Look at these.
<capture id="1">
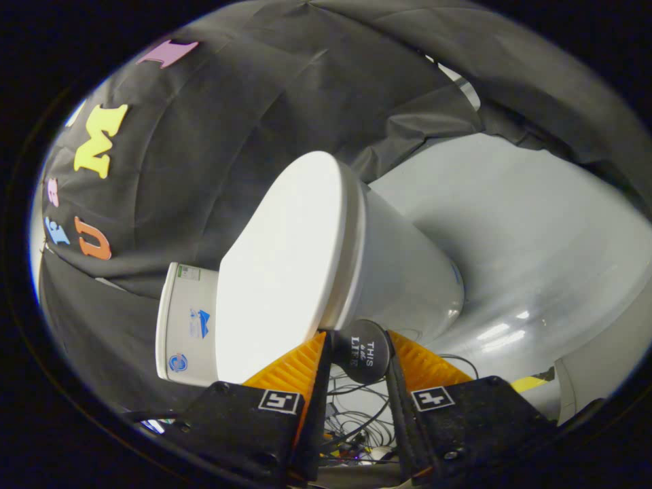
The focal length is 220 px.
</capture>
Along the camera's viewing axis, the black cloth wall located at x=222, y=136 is 66 cm out.
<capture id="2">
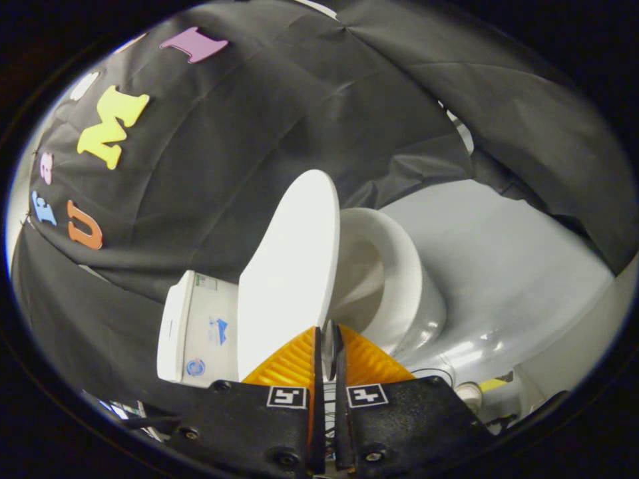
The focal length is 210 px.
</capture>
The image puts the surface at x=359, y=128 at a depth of 73 cm.
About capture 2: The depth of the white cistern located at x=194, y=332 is 40 cm.
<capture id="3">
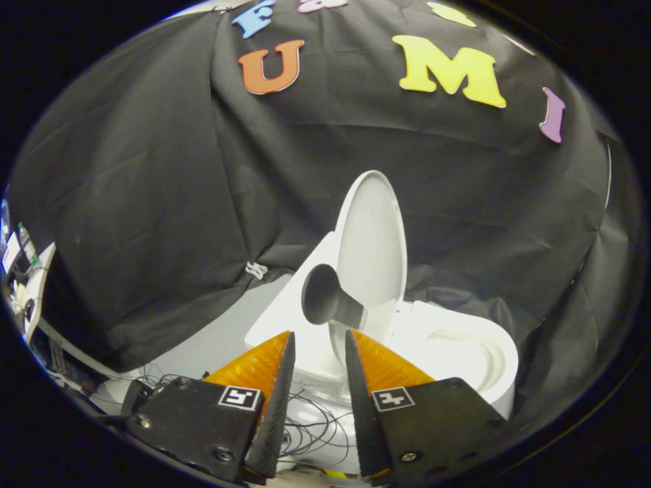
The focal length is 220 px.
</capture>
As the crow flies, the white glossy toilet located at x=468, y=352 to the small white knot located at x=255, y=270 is 117 cm.
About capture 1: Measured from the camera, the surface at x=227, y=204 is 92 cm away.
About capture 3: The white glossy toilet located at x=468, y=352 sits 48 cm from the camera.
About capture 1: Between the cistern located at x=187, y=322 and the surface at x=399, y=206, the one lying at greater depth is the surface at x=399, y=206.
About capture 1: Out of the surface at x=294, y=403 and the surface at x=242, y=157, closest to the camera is the surface at x=294, y=403.
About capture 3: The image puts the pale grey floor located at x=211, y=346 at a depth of 81 cm.
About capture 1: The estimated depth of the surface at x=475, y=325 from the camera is 34 cm.
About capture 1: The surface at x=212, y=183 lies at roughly 81 cm from the camera.
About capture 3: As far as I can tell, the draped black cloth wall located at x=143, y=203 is 69 cm from the camera.
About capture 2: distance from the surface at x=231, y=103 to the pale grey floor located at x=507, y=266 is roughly 108 cm
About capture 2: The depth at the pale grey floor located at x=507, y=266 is 42 cm.
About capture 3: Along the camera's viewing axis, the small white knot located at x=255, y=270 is 124 cm out.
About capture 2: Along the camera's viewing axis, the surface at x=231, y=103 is 57 cm out.
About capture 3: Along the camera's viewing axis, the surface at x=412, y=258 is 105 cm out.
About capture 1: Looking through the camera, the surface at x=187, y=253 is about 106 cm away.
